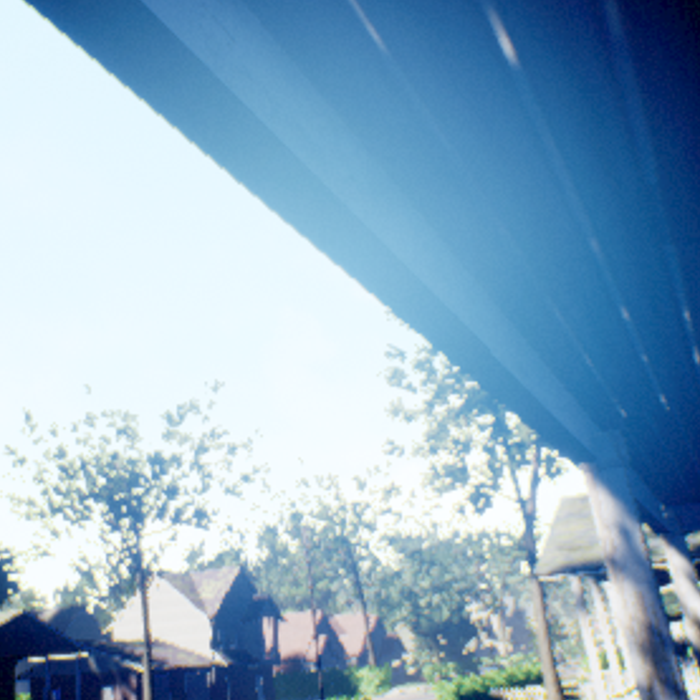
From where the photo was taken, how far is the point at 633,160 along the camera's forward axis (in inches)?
99.9

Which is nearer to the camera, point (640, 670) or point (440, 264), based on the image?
point (440, 264)

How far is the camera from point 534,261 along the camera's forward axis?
314cm

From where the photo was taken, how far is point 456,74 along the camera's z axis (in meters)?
2.02

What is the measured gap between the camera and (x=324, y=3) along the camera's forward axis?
5.62ft

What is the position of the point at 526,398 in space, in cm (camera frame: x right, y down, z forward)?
(76, 19, 381)

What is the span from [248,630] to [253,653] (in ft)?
6.17

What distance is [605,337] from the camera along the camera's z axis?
4071mm

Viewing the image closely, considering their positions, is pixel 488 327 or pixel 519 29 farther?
pixel 488 327

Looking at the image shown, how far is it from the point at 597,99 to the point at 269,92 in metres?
0.98

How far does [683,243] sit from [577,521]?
18838mm

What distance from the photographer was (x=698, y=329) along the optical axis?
4.13 metres

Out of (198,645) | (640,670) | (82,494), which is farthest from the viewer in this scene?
(198,645)

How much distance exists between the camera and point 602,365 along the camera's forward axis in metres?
4.49

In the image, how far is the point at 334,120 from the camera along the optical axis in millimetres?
2065

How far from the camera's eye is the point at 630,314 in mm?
3816

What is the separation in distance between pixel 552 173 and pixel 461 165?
0.31 m

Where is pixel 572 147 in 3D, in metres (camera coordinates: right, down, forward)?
(0.63, -0.60, 2.42)

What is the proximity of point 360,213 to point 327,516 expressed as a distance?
245ft

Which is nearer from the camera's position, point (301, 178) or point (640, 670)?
point (301, 178)

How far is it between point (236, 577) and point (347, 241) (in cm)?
7410

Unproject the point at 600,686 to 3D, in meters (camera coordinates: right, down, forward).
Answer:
(4.79, 6.55, 17.53)

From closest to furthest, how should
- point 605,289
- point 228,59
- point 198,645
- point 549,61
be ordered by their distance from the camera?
point 228,59, point 549,61, point 605,289, point 198,645
